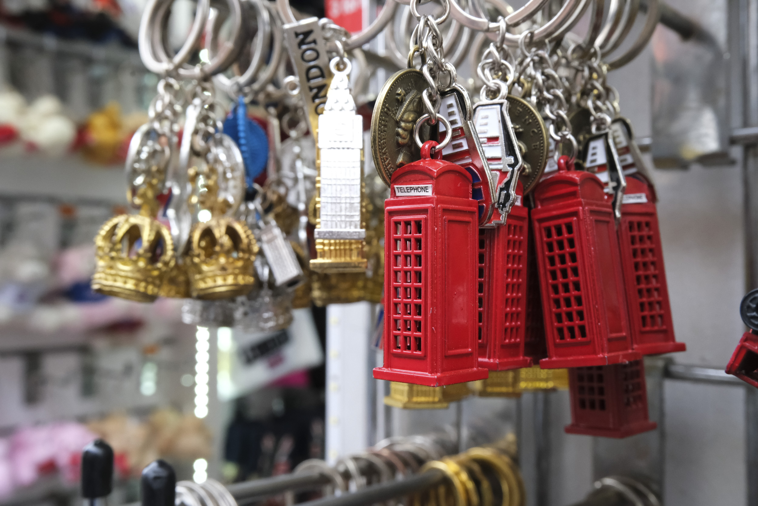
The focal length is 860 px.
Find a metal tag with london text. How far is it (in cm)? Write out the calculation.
Location: (309, 64)
Opposite edges: (302, 20), (317, 130)
Span in the image = sqrt((317 - 302)**2 + (130 - 20)**2) = 111 px
Real span ~ 2.7 cm
Depth = focal length * real span / span in the image = 860 * 2.7 / 111 = 20.9 cm
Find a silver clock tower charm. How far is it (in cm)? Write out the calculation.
Location: (340, 181)
Opposite edges: (340, 271), (341, 59)
Span in the image = sqrt((341 - 340)**2 + (271 - 59)**2) = 212 px
Real span ~ 4.6 cm
Depth = focal length * real span / span in the image = 860 * 4.6 / 212 = 18.7 cm
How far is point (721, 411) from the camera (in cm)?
26.9
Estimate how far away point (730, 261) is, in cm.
27.1
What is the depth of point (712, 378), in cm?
26.3
